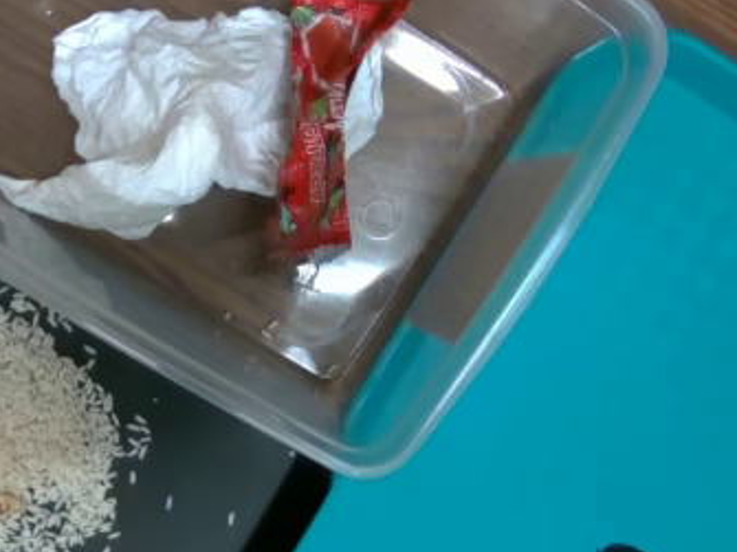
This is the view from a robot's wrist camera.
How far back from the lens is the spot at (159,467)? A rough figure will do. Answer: 324 millimeters
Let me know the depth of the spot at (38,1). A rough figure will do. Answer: 300 millimeters
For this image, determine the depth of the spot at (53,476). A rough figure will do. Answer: 313 millimeters
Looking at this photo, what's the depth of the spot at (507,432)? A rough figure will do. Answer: 355 millimeters
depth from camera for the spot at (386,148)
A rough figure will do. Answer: 336 millimeters
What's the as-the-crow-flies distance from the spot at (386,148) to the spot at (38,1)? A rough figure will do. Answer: 167 millimeters
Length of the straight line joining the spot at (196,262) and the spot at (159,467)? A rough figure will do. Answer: 99 millimeters
